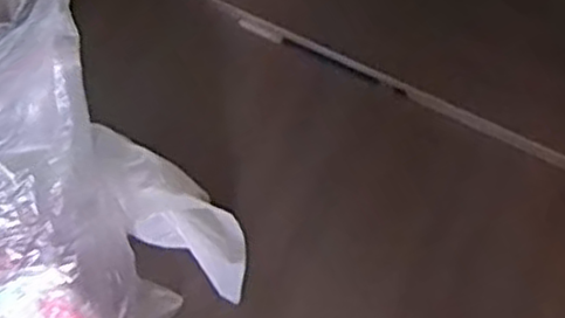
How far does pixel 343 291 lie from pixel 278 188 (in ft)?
0.27

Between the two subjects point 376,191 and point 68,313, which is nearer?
point 68,313

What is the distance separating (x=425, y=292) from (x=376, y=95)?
14.3 centimetres

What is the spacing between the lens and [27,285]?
417mm

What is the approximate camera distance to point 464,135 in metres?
0.59

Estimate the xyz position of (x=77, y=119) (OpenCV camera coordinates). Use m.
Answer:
(-0.100, -0.019, 0.395)

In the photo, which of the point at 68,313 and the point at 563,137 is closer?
the point at 68,313

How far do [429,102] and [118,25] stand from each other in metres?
0.23

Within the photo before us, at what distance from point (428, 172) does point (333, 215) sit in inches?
2.80

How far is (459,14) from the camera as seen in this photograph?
636 mm

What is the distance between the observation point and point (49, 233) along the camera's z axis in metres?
0.40

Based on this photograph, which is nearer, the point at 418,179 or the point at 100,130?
the point at 100,130

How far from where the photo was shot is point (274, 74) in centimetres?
59.6

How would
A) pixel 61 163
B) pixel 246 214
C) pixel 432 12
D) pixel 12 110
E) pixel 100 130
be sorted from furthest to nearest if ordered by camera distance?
pixel 432 12, pixel 246 214, pixel 100 130, pixel 61 163, pixel 12 110

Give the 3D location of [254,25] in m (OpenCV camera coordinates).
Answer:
(-0.021, -0.098, 0.609)

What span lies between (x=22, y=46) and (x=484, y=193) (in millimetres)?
336

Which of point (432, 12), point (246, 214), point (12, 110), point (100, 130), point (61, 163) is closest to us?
point (12, 110)

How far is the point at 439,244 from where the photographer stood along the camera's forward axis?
0.56 metres

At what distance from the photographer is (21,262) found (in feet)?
1.34

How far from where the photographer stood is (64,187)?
39.7 cm

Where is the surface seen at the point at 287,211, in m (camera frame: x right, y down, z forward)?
(0.003, 0.035, 0.563)

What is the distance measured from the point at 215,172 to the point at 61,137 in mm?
188

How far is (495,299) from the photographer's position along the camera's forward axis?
551mm
